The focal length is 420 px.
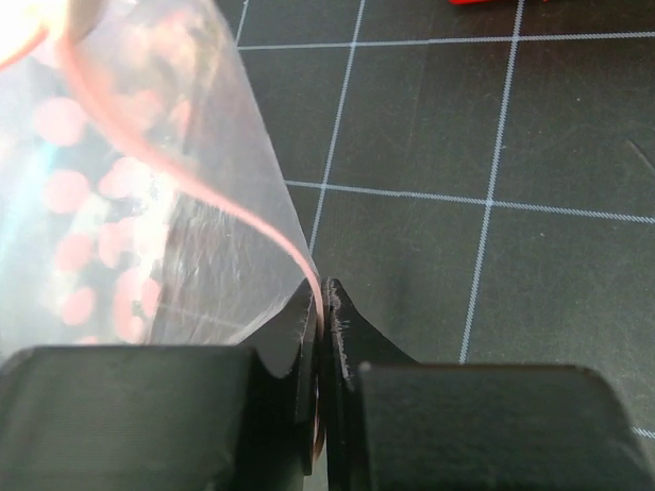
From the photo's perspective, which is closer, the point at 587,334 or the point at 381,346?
the point at 381,346

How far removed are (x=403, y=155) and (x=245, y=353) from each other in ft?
0.830

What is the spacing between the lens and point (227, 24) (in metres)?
0.344

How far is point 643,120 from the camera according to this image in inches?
8.90

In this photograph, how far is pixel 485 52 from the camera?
0.263 metres

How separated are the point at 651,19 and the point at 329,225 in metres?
0.221

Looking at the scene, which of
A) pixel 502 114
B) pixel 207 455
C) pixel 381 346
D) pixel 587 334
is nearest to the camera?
pixel 207 455

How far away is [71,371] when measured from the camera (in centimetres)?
3.3

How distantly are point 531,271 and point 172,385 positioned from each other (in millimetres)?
239

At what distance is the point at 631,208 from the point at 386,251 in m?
0.136

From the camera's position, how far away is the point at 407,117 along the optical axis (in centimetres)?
27.5

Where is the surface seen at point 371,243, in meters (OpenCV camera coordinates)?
(0.029, -0.001, 0.270)

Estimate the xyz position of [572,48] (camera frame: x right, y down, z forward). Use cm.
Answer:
(14.7, -11.8, 24.5)

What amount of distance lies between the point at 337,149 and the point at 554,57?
0.474 ft

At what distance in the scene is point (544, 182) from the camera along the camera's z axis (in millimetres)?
239

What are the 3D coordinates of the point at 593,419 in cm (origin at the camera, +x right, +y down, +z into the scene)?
(2.0, 1.3, 3.1)

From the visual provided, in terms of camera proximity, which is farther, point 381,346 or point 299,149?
point 299,149

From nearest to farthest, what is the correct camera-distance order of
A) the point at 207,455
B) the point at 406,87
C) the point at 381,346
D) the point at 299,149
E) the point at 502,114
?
the point at 207,455, the point at 381,346, the point at 502,114, the point at 406,87, the point at 299,149

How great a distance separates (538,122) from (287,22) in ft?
0.664

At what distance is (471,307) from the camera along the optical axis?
0.795 ft

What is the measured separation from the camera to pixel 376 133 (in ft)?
0.923

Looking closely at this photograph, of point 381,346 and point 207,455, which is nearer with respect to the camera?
point 207,455

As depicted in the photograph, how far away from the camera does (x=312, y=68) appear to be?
30.8cm
